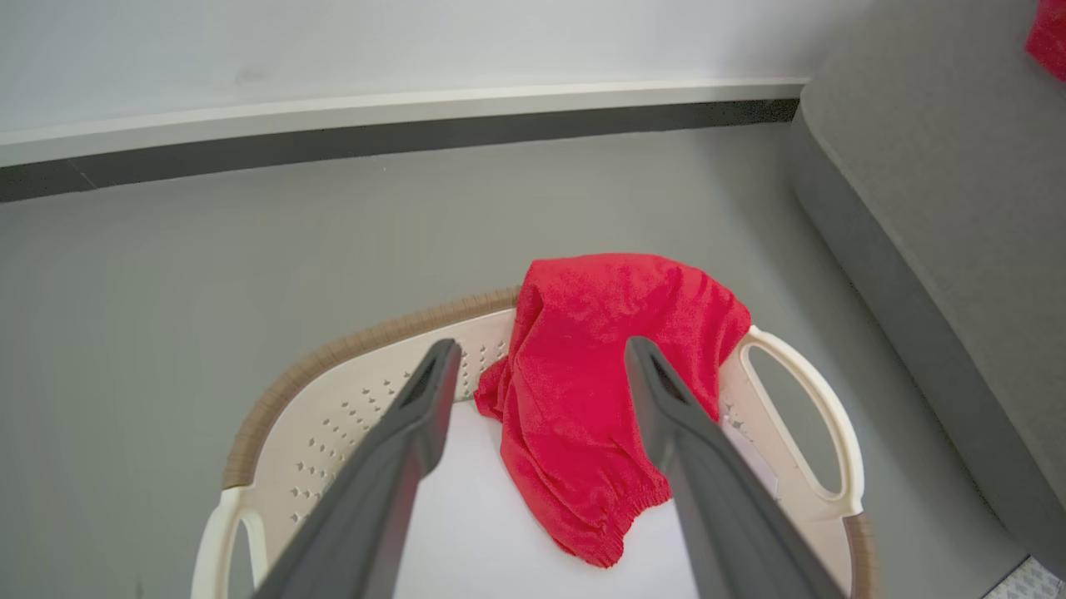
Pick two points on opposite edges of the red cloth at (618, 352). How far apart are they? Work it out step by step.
Real size ≈ 18.5 cm
Edge pixels: (542, 524), (661, 258)
Apparent size = sqrt((661 - 542)^2 + (524 - 258)^2) = 291 px
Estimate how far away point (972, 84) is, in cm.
29.0
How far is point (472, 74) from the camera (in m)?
0.420
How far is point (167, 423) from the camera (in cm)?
30.9
